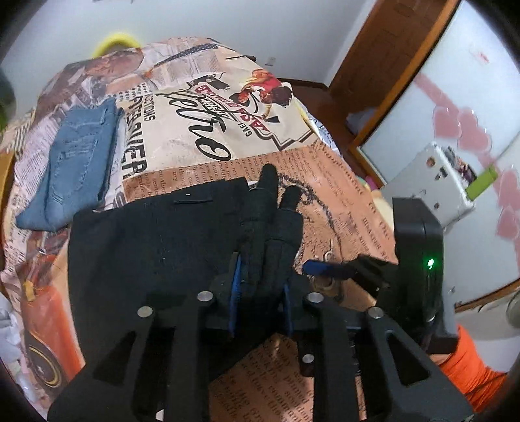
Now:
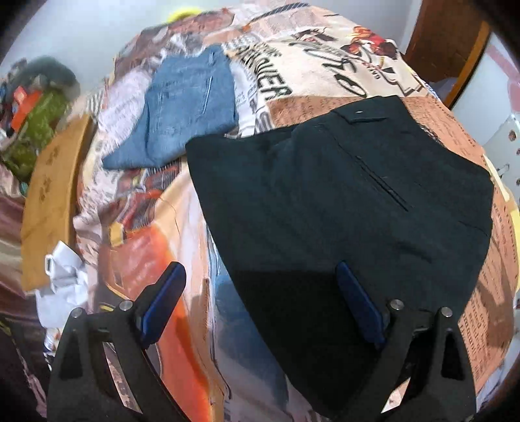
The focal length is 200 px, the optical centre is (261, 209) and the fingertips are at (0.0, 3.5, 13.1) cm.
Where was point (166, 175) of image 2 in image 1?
[59, 241]
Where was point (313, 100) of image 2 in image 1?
[165, 174]
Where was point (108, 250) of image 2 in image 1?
[25, 303]
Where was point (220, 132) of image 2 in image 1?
[90, 208]
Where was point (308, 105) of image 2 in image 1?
[160, 180]
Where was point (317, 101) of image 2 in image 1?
[169, 175]
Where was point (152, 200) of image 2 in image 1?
[49, 264]
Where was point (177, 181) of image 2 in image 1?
[63, 250]
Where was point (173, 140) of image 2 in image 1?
[61, 209]
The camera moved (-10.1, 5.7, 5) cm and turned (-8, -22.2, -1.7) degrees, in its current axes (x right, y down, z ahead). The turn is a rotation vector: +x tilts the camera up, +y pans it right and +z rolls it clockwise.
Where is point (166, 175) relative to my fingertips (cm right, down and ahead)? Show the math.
In image 1: (59, 241)
Lens distortion: too large to triangulate
Estimated depth ≈ 27.3 cm
Right of the camera ≈ -14.2 cm
Down from the camera ≈ -5.0 cm
From the fingertips = (right, down, depth) - fingertips = (-14.2, -5.0, 27.3) - (0.0, 3.5, 13.1) = (-14.2, -8.5, 14.2) cm
Would the fingertips close on that exact spot? no
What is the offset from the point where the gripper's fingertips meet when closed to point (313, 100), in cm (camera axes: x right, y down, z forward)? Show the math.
In image 1: (165, 174)
Lens distortion: too large to triangulate
Estimated depth ≈ 24.3 cm
Right of the camera ≈ 7.3 cm
Down from the camera ≈ -15.2 cm
From the fingertips = (right, down, depth) - fingertips = (7.3, -15.2, 24.3) - (0.0, 3.5, 13.1) = (7.3, -18.7, 11.2) cm
Would the fingertips close on that exact spot? no
